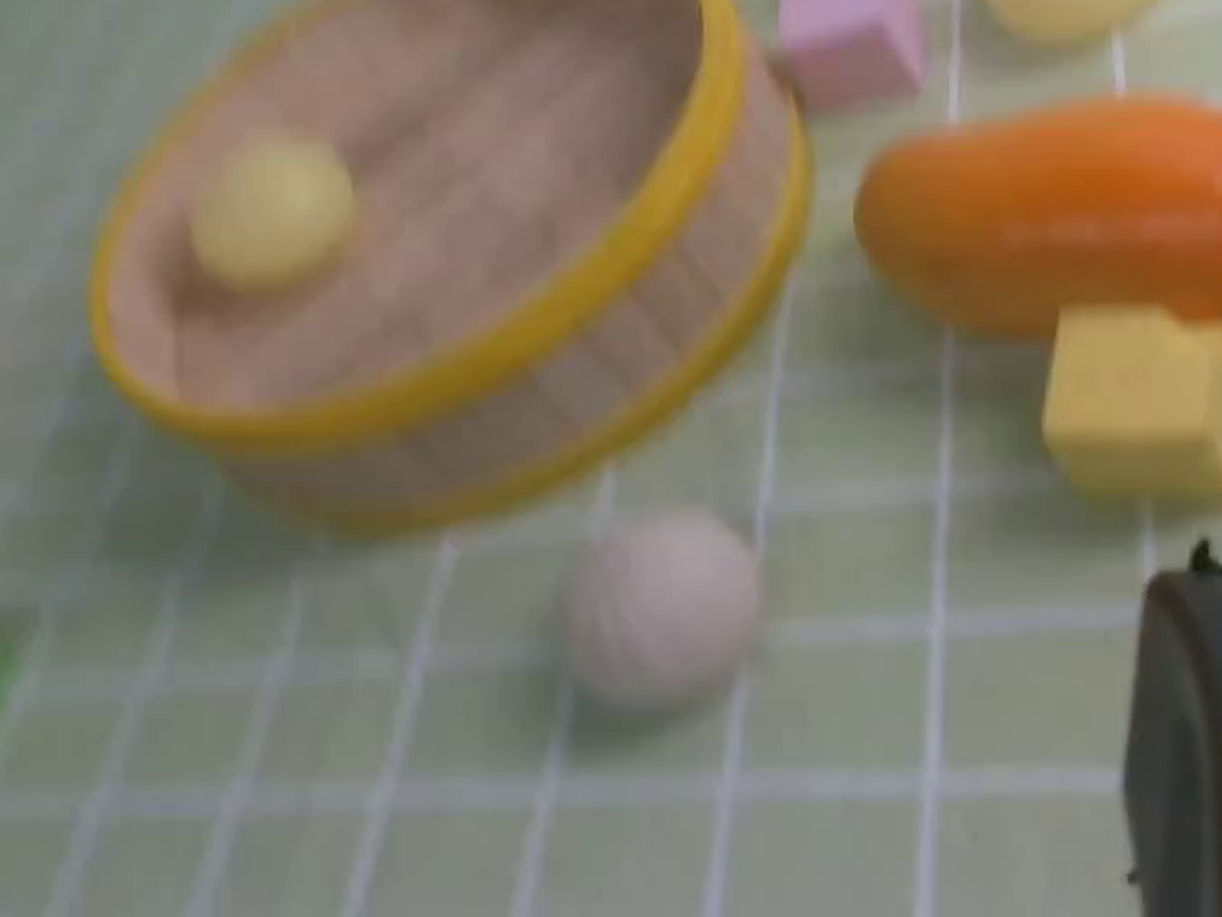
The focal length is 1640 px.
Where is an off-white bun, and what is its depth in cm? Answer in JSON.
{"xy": [660, 605], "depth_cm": 38.6}
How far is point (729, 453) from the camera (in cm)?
45.1
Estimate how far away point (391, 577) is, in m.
0.479
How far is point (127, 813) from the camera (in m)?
0.477
